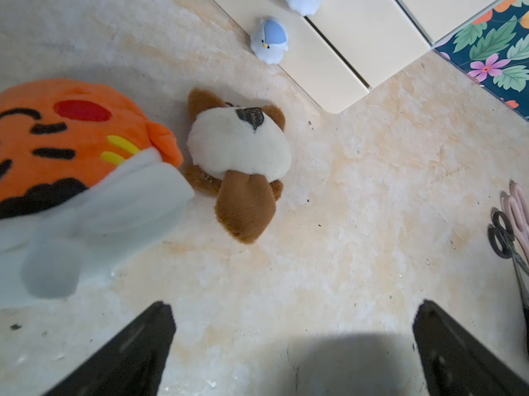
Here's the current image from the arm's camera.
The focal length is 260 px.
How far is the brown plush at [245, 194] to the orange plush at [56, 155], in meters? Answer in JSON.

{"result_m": 0.090}

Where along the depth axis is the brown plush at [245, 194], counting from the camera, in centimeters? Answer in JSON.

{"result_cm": 16.2}

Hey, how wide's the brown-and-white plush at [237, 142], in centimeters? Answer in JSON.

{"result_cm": 6.9}

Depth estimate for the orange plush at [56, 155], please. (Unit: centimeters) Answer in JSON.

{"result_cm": 10.5}

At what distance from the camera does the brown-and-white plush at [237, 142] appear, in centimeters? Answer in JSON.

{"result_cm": 16.7}

